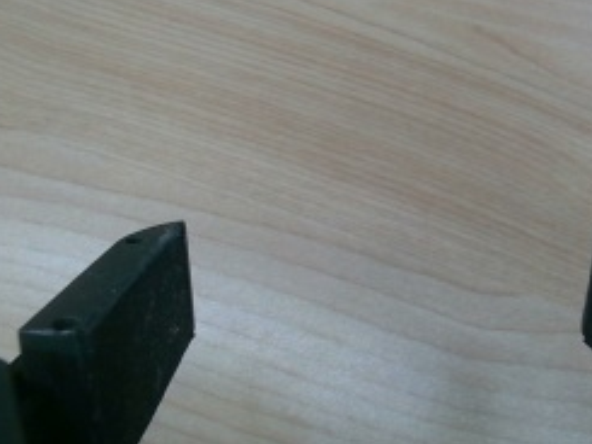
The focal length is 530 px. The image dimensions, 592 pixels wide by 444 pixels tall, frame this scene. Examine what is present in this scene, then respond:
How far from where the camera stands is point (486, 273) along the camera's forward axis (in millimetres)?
146

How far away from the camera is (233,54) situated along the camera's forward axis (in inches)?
7.27

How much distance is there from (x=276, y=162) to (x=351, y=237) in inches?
1.35

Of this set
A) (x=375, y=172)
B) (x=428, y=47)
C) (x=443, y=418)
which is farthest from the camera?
(x=428, y=47)

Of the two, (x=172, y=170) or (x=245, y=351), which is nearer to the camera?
(x=245, y=351)

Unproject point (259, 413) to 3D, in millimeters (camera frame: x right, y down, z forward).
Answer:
(-9, 48, 134)

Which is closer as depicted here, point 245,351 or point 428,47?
point 245,351

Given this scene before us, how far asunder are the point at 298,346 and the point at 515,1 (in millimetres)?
152

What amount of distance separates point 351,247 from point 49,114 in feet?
0.352

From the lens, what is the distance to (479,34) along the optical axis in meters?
0.184

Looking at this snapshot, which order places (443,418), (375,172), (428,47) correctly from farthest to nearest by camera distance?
(428,47) > (375,172) > (443,418)

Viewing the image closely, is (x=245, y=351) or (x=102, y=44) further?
(x=102, y=44)

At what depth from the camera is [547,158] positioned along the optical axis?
161mm

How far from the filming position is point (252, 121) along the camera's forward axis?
17.2 cm

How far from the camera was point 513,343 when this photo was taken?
0.450ft

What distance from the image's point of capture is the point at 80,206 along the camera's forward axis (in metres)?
0.162

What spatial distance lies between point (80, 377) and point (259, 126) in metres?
0.117

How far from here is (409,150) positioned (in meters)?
0.165

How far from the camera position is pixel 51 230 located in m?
0.159

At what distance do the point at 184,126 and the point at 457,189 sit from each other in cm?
8.9

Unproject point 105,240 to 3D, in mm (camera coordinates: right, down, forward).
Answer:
(-54, 5, 157)

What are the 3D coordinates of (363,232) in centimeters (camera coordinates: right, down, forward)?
(2.0, 0.3, 15.3)

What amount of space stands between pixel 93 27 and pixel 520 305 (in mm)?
171
